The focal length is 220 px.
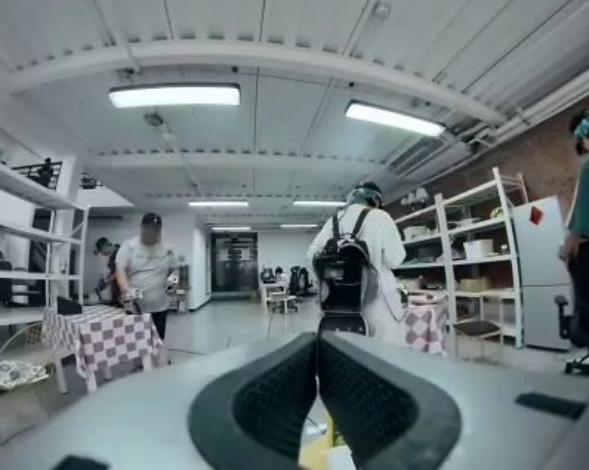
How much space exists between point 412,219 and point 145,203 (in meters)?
5.869

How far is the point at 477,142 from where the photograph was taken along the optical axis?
8.099 feet

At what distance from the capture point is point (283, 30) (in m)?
1.412

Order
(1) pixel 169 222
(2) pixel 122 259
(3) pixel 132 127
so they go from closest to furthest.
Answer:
1. (2) pixel 122 259
2. (3) pixel 132 127
3. (1) pixel 169 222

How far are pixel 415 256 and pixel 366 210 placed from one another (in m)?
3.482

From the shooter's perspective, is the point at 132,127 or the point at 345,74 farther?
the point at 132,127

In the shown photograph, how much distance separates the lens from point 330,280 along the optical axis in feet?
3.910

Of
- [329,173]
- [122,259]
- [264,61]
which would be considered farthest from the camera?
[329,173]

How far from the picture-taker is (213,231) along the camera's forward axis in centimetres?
594.7

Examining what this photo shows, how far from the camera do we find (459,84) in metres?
1.816

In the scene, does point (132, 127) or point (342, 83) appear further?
point (132, 127)

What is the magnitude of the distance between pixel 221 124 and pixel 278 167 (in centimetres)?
126.8

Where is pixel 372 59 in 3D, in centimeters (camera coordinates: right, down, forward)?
(71.4, -167.5, 168.4)

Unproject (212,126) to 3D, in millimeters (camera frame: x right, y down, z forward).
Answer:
(-1117, -1435, 2712)

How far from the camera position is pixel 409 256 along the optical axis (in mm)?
4234

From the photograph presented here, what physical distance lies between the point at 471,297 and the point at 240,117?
169.62 inches

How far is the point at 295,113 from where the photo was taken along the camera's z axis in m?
2.530

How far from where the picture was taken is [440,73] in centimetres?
171.4

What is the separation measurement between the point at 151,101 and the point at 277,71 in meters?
1.217

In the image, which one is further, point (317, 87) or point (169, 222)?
point (169, 222)

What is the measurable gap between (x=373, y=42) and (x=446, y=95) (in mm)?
1055

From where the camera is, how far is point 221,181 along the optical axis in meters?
4.425

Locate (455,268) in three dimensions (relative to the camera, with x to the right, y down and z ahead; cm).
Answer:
(270.5, 60.2, 322.2)
